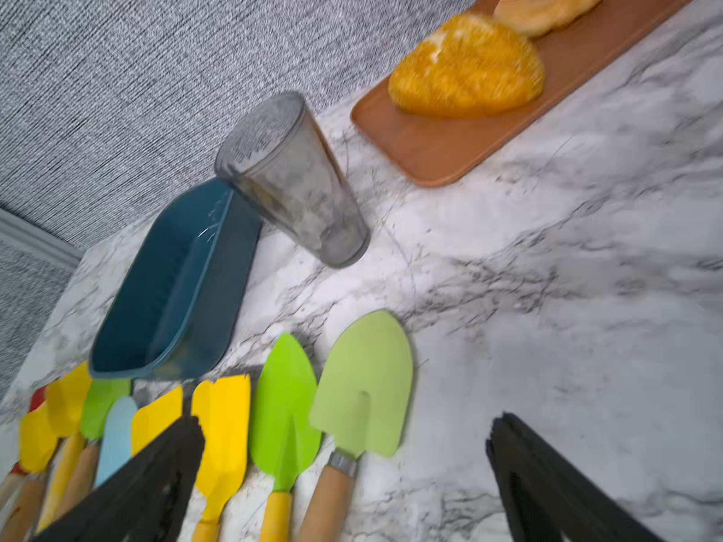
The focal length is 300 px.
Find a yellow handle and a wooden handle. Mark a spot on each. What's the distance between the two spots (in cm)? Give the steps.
Yellow handle: at (277, 516), depth: about 21.0 cm
Wooden handle: at (331, 497), depth: about 19.5 cm
Difference in the image plane: about 4.4 cm
Depth difference = 21.0 - 19.5 = 1.5 cm
Straight-line distance = sqrt(difference in the image plane^2 + depth difference^2) = sqrt(4.4^2 + 1.5^2) = 4.6 cm
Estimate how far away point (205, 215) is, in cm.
45.0
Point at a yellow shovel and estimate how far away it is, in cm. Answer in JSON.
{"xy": [219, 401], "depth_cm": 28.2}
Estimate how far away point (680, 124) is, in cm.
22.0
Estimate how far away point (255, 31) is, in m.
0.429
